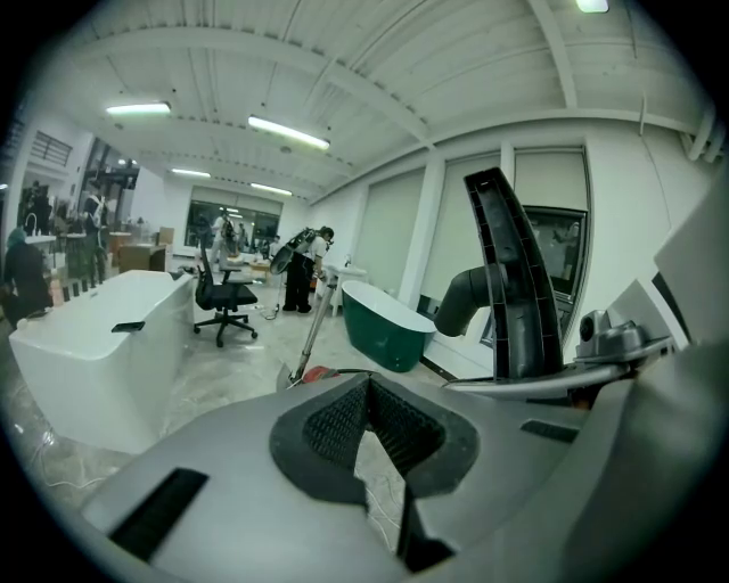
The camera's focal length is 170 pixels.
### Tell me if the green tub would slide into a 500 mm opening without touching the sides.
No

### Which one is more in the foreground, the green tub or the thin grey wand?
The thin grey wand

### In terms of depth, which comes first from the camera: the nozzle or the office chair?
The nozzle

